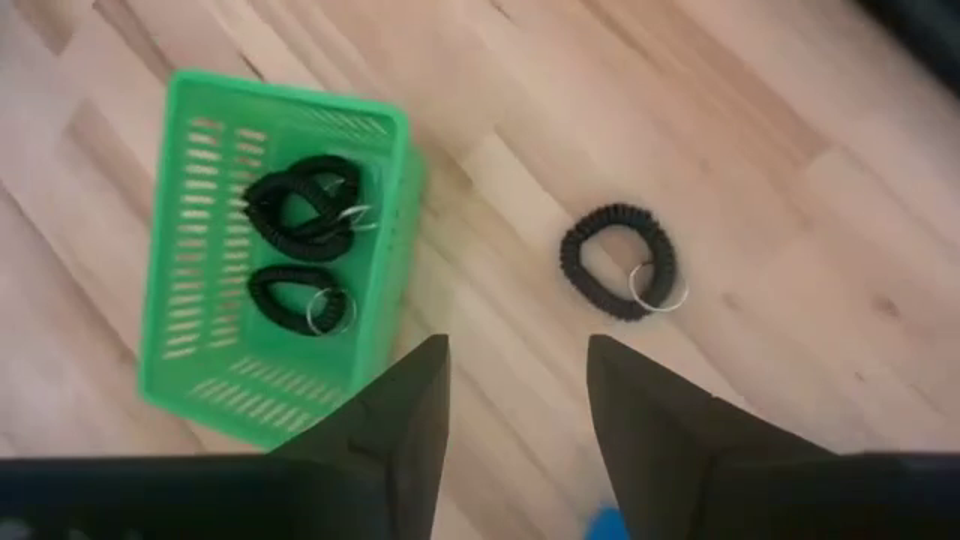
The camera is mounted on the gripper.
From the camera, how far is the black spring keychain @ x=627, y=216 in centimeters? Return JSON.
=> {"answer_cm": 21.1}
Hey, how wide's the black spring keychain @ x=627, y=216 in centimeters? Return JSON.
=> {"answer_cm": 4.4}
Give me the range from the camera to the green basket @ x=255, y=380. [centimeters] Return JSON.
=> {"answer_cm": 25.1}
